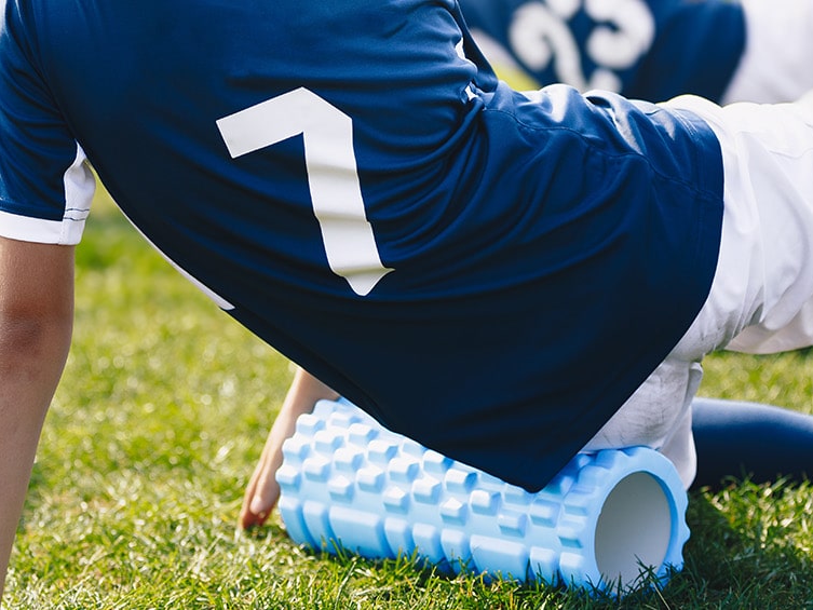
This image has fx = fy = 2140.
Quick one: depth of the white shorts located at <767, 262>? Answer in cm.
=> 151.5cm
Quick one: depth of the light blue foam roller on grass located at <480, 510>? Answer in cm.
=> 162.1cm
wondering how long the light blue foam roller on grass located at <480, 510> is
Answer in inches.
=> 12.5in
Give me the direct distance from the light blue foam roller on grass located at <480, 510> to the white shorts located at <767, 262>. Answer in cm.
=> 29.1cm
